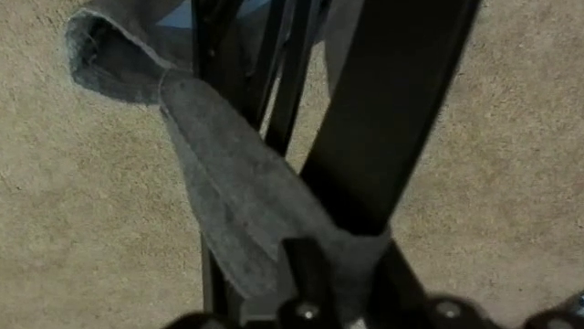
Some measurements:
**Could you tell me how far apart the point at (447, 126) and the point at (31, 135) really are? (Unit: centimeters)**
74.7 centimeters

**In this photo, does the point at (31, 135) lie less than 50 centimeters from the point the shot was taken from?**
Nope

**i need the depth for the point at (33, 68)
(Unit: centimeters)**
113.9 centimeters

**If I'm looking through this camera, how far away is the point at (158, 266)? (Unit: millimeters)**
1404 millimeters

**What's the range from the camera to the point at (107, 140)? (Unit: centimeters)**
121.8 centimeters

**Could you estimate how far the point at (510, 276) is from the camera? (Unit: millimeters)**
1338 millimeters

